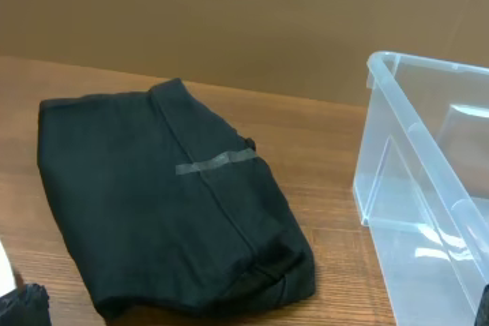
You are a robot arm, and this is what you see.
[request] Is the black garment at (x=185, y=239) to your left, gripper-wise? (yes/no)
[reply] yes
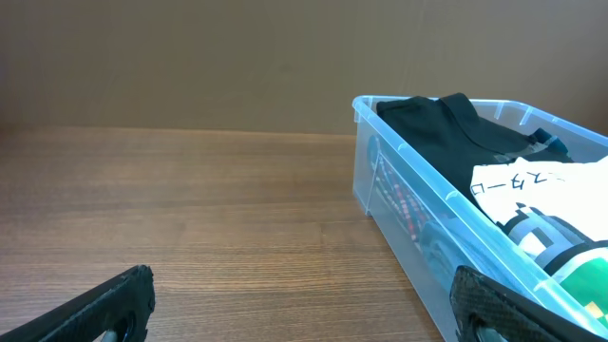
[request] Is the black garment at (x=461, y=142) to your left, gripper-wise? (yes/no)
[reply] no
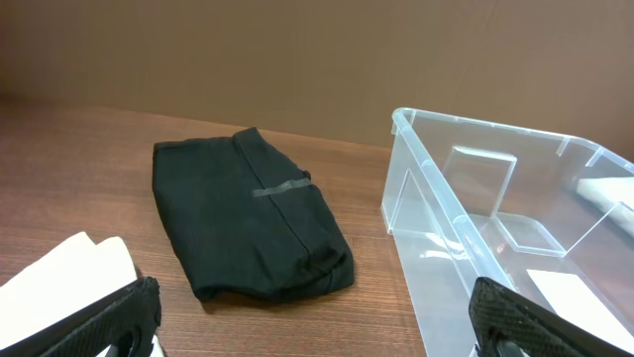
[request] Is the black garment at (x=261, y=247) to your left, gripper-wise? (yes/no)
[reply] yes
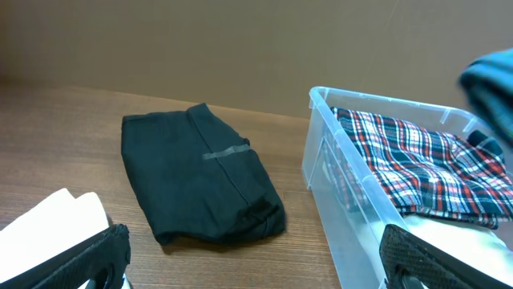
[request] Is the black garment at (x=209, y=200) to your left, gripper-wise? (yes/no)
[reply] yes
